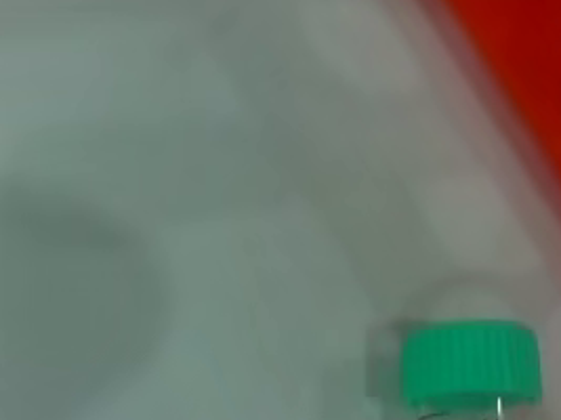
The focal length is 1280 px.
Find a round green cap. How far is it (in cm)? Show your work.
Location: (461, 364)
Opposite edges: (402, 365), (538, 365)
Apparent size = 538 - 402 = 136 px
Physical size ≈ 1.9 cm
Depth = focal length × physical size / apparent size = 1280 × 1.9 / 136 = 17.9 cm
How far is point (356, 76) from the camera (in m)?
0.208
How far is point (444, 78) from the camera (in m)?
0.212
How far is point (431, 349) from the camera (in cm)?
18.7
